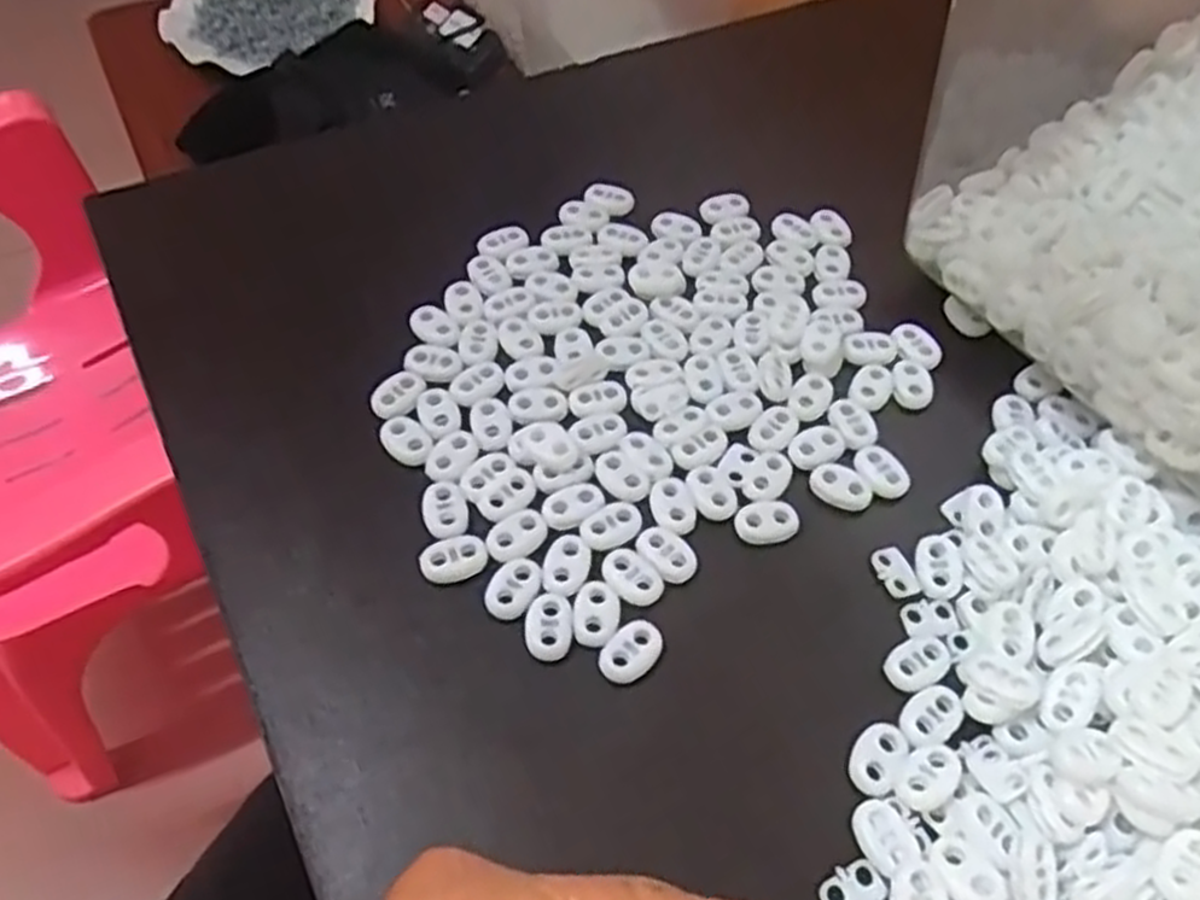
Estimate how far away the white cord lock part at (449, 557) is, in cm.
31.1
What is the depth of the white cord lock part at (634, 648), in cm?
29.5
